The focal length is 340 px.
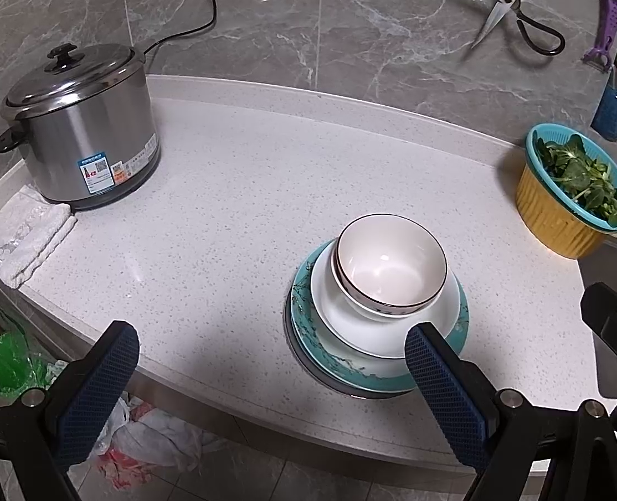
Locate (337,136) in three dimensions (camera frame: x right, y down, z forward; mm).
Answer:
(62, -231, 669)

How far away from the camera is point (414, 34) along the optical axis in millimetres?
533

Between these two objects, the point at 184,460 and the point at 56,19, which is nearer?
the point at 56,19

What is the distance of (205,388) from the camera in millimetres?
337

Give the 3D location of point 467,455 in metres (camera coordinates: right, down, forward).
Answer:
(0.041, 0.051, 0.067)

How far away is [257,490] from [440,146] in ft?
4.010

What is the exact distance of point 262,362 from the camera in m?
0.364

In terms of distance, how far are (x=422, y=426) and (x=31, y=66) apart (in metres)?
0.851

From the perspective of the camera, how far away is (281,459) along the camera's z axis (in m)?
1.091

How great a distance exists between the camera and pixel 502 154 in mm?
649

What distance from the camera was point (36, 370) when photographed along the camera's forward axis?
851 mm

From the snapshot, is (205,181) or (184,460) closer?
(205,181)

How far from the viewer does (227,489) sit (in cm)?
98.9

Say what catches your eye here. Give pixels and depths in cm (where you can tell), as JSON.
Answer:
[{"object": "steel rice cooker", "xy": [82, 129], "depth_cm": 38.2}, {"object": "larger white bowl", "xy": [431, 319]}, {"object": "teal patterned plate", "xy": [320, 346], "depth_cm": 35.8}, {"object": "folded white cloth", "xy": [21, 234], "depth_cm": 41.4}]

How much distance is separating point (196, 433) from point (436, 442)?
103.5 centimetres

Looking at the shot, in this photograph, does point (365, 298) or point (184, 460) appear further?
point (184, 460)

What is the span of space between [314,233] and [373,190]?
152 millimetres

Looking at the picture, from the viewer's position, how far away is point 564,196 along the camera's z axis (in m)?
0.452
